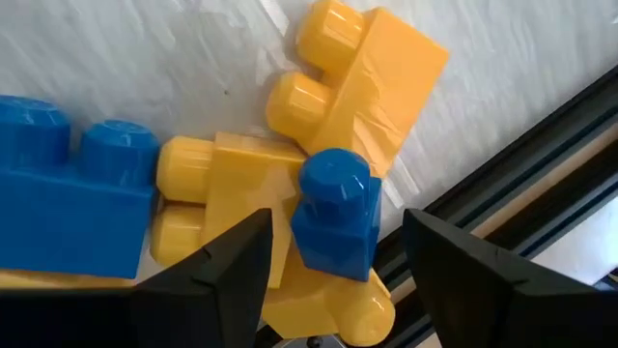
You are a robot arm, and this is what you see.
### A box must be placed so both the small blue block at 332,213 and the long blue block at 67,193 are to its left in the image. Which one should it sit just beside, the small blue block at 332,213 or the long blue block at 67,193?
the small blue block

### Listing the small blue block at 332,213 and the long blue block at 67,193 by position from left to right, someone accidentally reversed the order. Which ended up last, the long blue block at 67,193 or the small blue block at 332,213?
the long blue block

